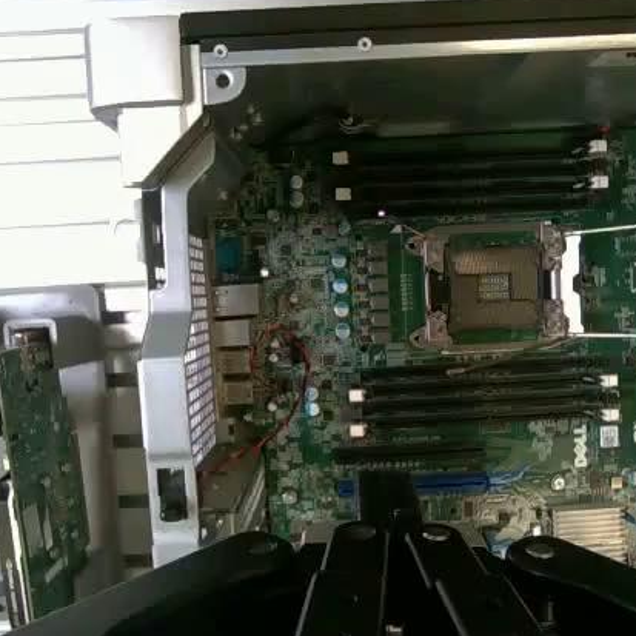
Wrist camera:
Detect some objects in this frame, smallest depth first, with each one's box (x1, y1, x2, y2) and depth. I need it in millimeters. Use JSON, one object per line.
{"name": "black RAM slot", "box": [333, 148, 596, 176], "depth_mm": 350}
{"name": "blue plastic part", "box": [214, 237, 243, 276], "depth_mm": 353}
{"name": "black RAM slot", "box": [331, 162, 596, 186], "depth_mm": 355}
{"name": "black RAM slot", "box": [342, 183, 593, 213], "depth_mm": 356}
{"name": "black RAM slot", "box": [351, 176, 590, 203], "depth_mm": 356}
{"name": "black RAM slot", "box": [340, 189, 593, 219], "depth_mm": 357}
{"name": "black RAM slot", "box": [360, 356, 611, 385], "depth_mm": 360}
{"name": "black RAM slot", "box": [367, 370, 602, 399], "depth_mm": 361}
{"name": "black RAM slot", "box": [362, 385, 604, 416], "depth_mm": 362}
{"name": "black RAM slot", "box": [363, 400, 605, 430], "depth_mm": 363}
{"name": "black RAM slot", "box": [331, 444, 485, 465], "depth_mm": 364}
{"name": "silver heat sink", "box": [553, 504, 627, 562], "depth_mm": 365}
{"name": "blue plastic part", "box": [337, 465, 530, 497], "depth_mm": 366}

